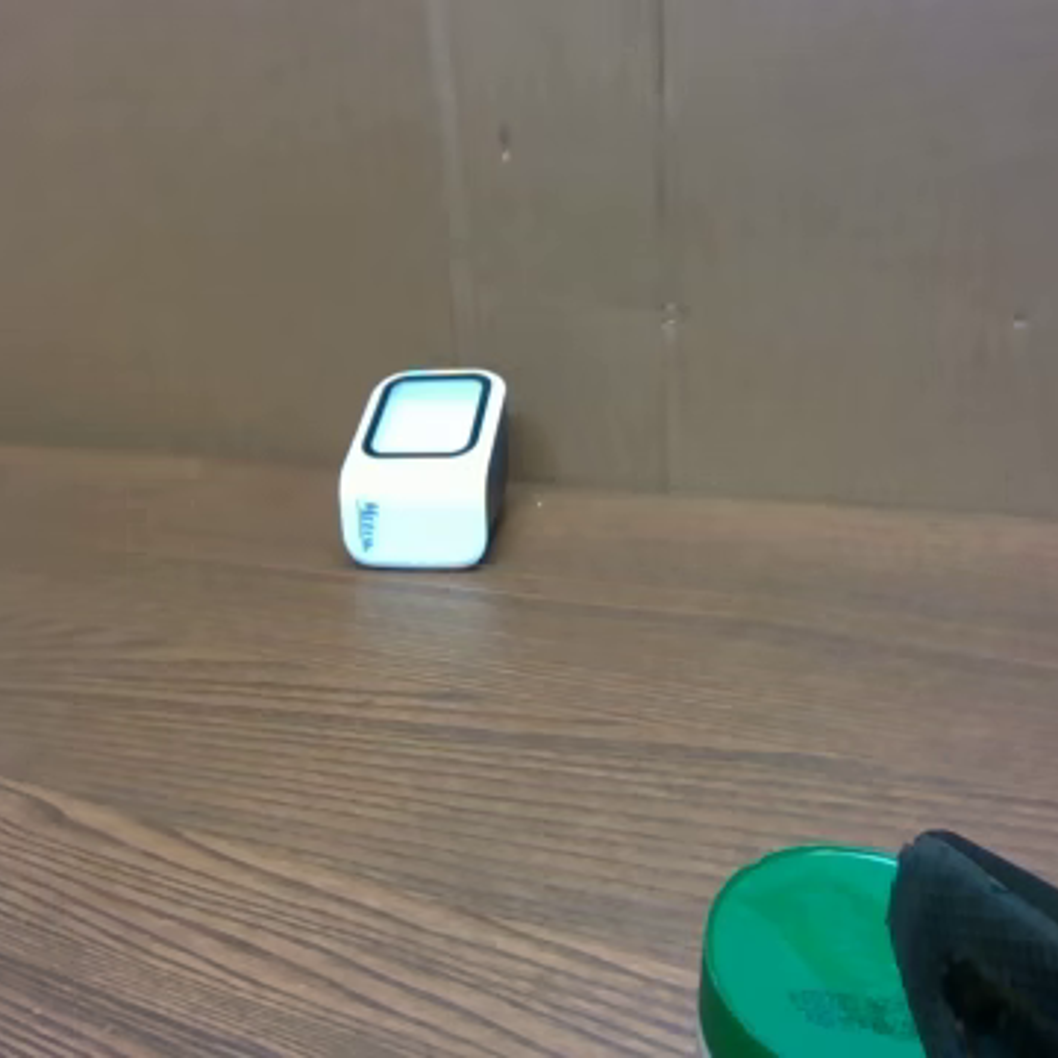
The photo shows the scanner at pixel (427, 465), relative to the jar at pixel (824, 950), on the left.
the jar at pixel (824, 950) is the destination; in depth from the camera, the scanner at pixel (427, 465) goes closer
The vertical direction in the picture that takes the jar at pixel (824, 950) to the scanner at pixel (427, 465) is up.
